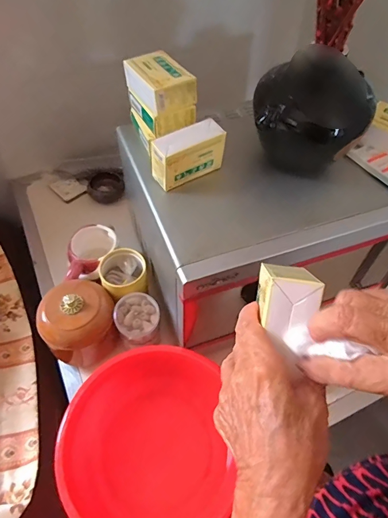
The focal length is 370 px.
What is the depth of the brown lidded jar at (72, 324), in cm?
65.2
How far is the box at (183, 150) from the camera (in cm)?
54.2
